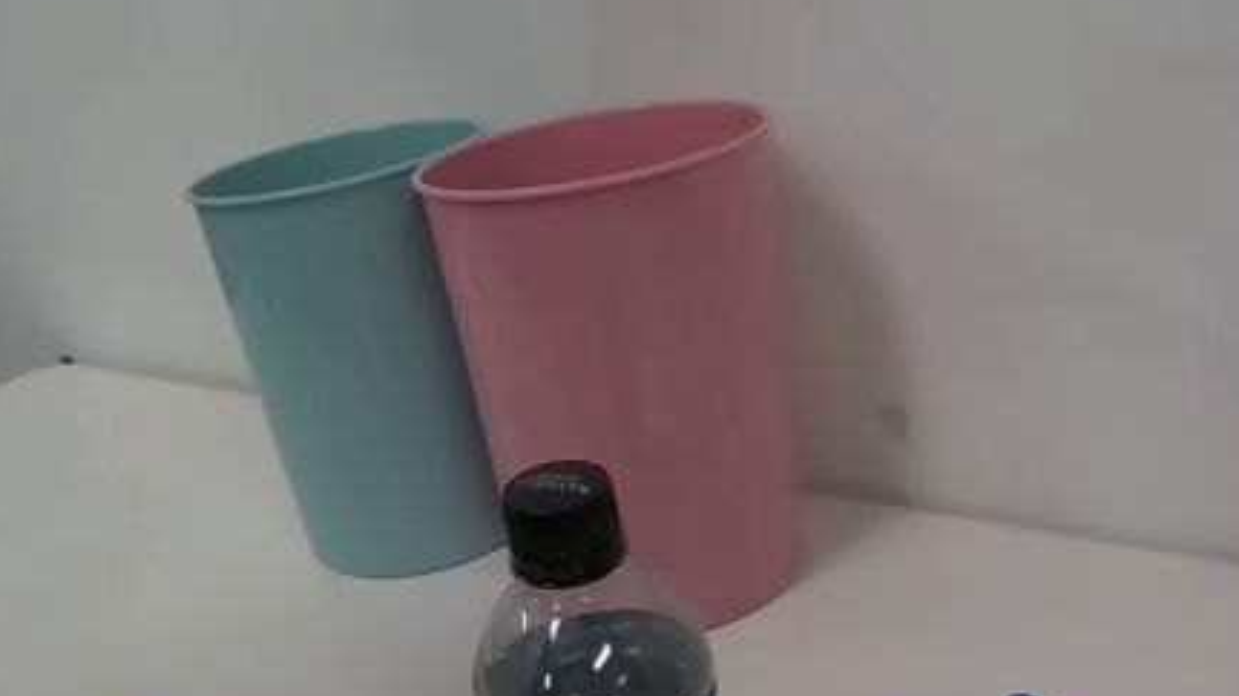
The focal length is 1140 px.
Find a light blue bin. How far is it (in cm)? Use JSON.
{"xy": [357, 346], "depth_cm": 56.3}
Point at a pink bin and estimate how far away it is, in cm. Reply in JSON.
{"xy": [636, 346], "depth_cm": 46.8}
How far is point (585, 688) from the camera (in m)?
0.298
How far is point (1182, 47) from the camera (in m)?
0.444
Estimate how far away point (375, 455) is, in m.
0.589
